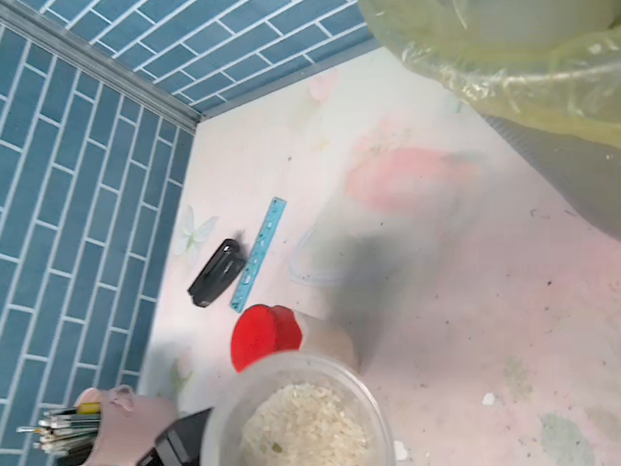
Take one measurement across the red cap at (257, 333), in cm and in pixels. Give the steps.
Physical size ≈ 6.6 cm
Opposite edges: (231, 344), (295, 319)
Size in pixels = sqrt((295 - 231)^2 + (344 - 319)^2) = 69 px
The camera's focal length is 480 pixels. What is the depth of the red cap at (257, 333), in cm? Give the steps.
Distance from the camera = focal length * physical size / size in pixels = 480 * 6.6 / 69 = 45.9 cm
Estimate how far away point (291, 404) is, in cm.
21.8
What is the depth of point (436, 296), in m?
0.476
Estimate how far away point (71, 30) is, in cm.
76.9
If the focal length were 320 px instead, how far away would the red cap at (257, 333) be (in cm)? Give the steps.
Distance from the camera = focal length * physical size / size in pixels = 320 * 6.6 / 69 = 30.6 cm
